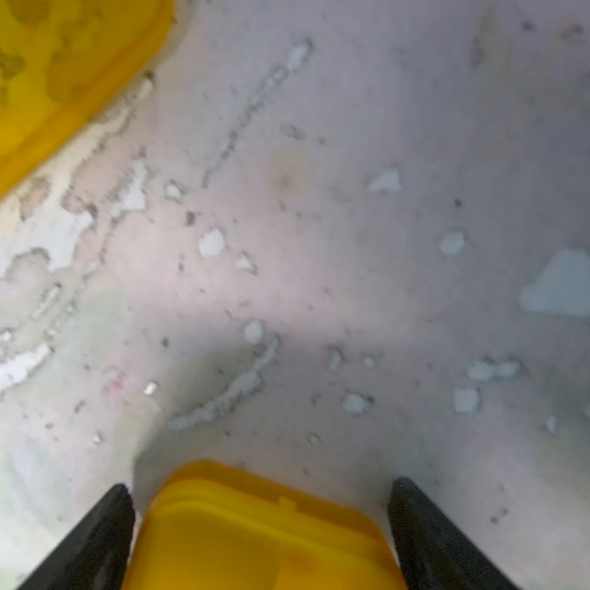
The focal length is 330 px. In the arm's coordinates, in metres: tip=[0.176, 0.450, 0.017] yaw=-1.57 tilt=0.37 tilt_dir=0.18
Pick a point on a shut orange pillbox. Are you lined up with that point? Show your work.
Shut orange pillbox: at (262, 541)
Spot straight below the gripper: (254, 494)
Offset right in the image ~ 0.003 m
Offset up in the image ~ -0.004 m
Image right, in the arm's axes = (cos(yaw), sin(yaw)) = (cos(-1.57), sin(-1.57)) = (0.001, -1.000)
Image up, in the arm's axes = (-sin(yaw), cos(yaw)) = (1.000, 0.001)
Move = offset right * image right + offset up * image up = 0.003 * (0.001, -1.000) + (-0.004) * (1.000, 0.001) = (-0.004, -0.003) m
Target = tip + move = (0.176, 0.450) + (-0.004, -0.003) = (0.172, 0.447) m
Distance to move = sqrt((-0.004)**2 + (-0.003)**2) = 0.005 m
Lined up (within 0.02 m)? 0.005 < 0.02, so yes
